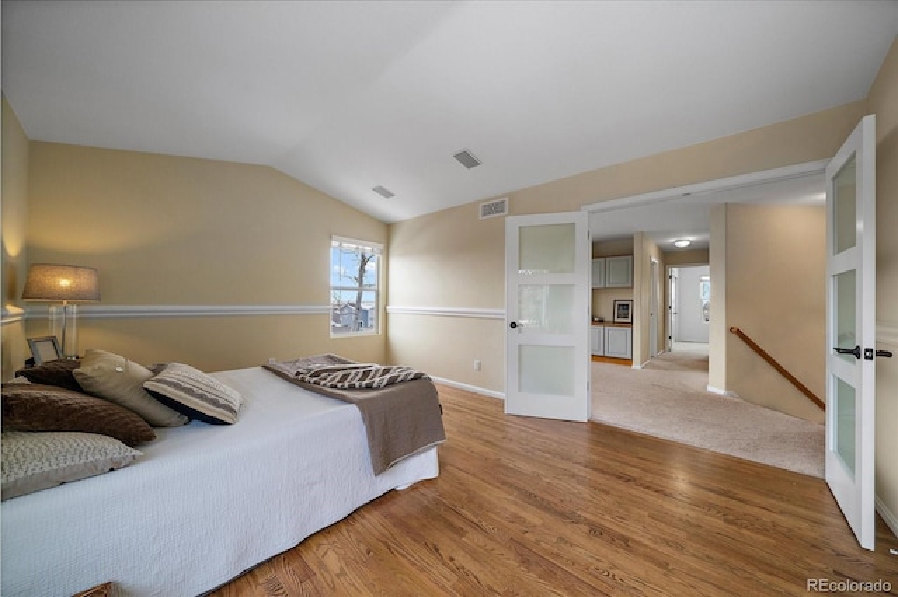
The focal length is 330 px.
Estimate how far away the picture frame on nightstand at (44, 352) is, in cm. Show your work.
Endpoints: (30, 352), (60, 345)
True size ≈ 20.9 cm
Size in the image = √((60 - 30)² + (352 - 345)²) = 31 px
Distance from the camera = focal length × true size / size in the image = 330 × 20.9 / 31 = 222.5 cm
